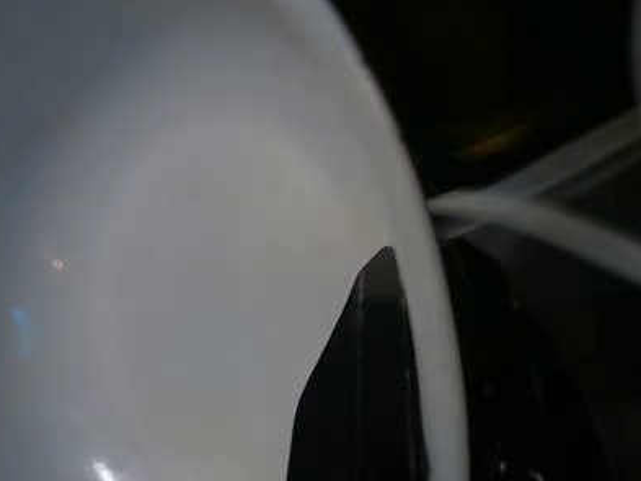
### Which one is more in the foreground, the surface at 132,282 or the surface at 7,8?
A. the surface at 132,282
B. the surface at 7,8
B.

